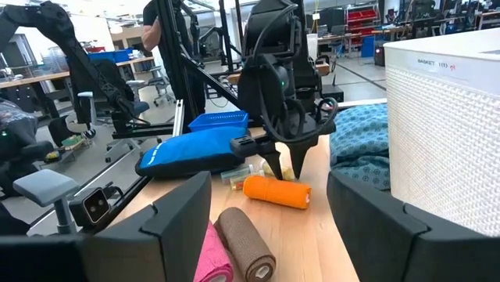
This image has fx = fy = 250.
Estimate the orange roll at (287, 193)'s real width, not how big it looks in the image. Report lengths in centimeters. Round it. 3 cm
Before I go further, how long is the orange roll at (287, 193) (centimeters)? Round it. 11 cm
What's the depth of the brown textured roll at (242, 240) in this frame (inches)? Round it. 11 in
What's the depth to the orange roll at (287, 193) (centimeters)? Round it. 38 cm
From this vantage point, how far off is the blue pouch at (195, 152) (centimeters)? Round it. 51 cm
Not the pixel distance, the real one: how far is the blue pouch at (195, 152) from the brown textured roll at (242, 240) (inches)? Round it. 10 in
